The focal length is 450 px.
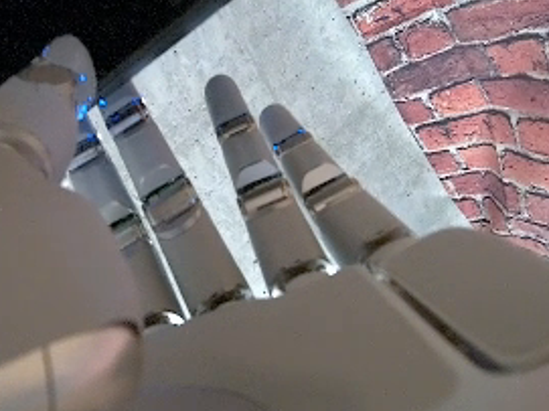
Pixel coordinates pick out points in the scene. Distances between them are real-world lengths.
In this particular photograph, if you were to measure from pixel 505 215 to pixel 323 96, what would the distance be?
0.42 metres

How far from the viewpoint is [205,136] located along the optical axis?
0.92 metres

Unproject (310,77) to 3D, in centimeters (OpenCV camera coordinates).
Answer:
(6.9, -25.7, 101.8)

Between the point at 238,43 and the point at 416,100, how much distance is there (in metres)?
0.37

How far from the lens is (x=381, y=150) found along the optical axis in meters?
1.15

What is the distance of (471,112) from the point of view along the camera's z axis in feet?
3.10

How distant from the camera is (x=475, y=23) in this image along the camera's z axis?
799mm

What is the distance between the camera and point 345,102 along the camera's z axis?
1074mm

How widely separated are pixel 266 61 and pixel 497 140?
1.471ft

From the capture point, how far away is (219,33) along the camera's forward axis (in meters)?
0.90

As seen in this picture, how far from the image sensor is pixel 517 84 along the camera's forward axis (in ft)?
2.73

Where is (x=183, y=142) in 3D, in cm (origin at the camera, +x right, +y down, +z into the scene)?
(-18.9, -11.8, 89.5)

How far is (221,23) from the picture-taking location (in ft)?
2.94

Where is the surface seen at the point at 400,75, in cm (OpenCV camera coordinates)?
(23.3, -23.7, 96.2)

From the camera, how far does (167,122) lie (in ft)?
2.87
